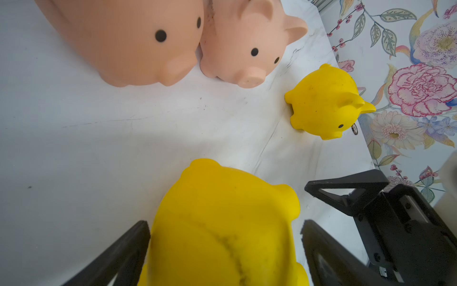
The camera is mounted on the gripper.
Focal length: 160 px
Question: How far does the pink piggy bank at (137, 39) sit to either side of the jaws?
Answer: left by 5.4 cm

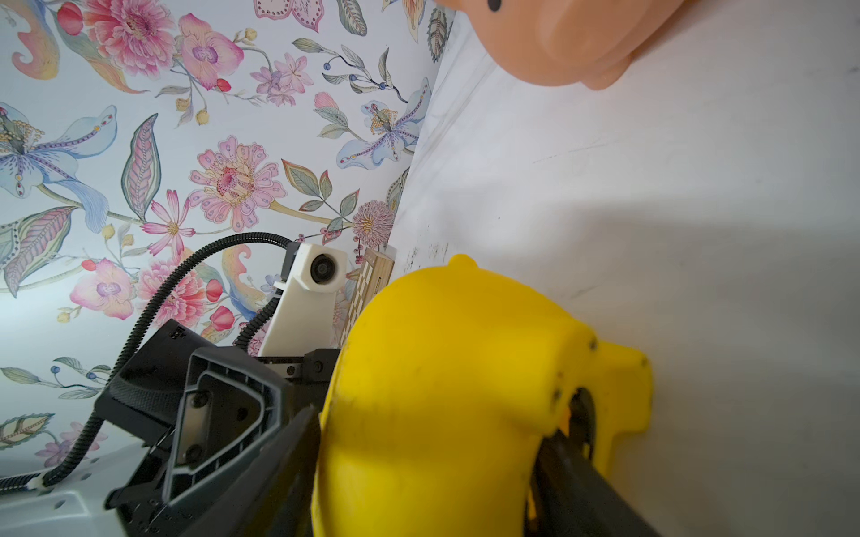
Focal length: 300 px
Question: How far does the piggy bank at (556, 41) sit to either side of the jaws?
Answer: right by 5.3 cm

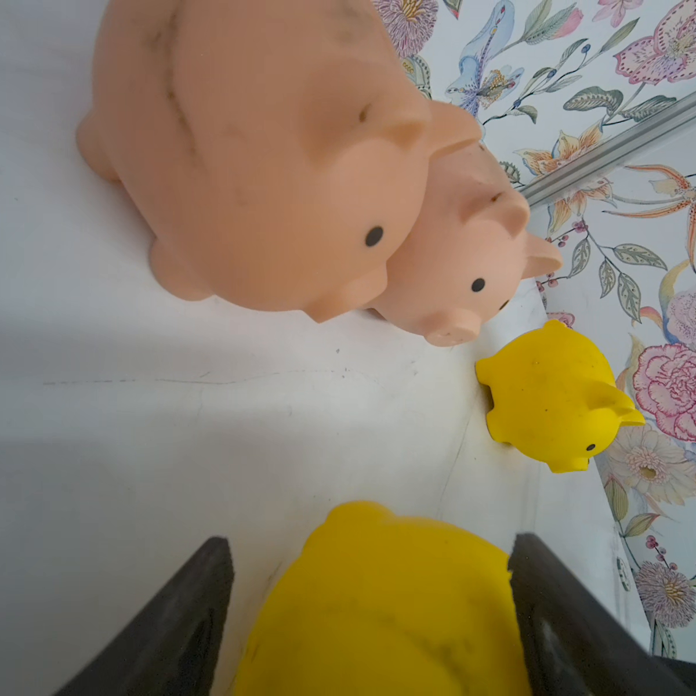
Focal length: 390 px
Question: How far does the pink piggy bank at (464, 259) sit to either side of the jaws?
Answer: right by 4.5 cm

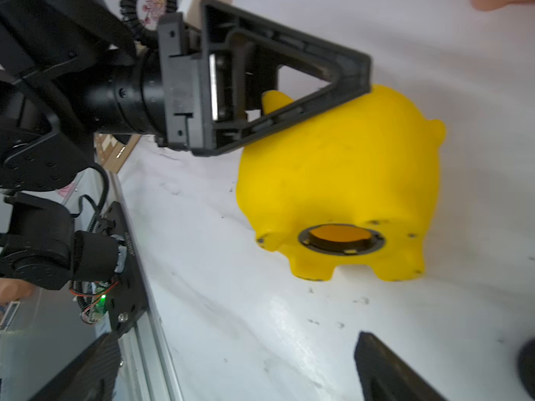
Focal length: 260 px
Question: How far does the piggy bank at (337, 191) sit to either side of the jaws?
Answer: right by 4.5 cm

